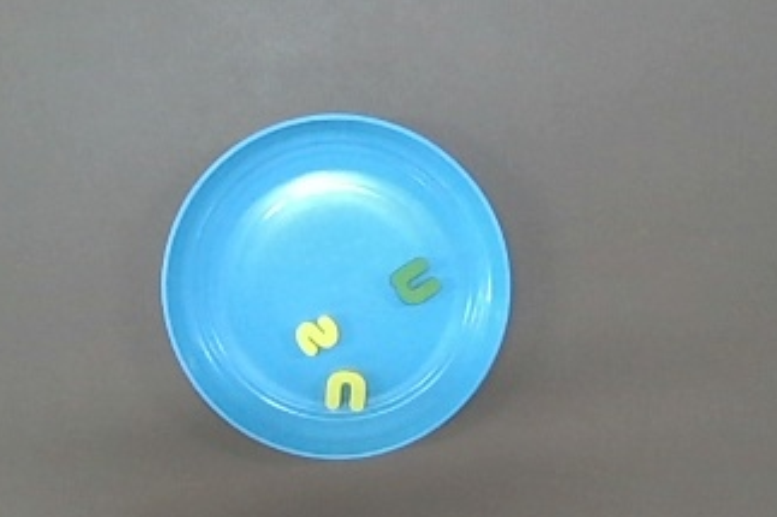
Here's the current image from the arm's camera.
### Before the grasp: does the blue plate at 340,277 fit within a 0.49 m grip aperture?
yep

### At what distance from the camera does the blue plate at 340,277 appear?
0.549 m

